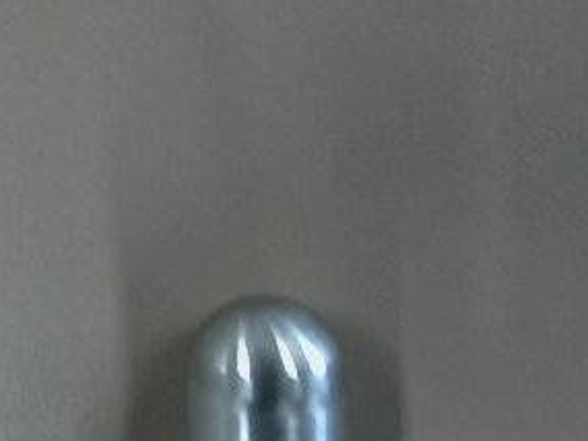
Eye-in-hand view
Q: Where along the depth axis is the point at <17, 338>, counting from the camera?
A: 6.3 inches
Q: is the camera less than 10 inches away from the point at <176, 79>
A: yes
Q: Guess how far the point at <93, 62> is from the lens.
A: 6.0 inches
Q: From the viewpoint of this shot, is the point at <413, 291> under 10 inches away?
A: yes
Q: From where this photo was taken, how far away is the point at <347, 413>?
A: 6.5 inches
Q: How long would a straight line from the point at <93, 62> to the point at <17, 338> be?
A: 1.9 inches
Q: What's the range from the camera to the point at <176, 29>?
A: 6.0 inches
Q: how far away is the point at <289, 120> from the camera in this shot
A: 6.1 inches
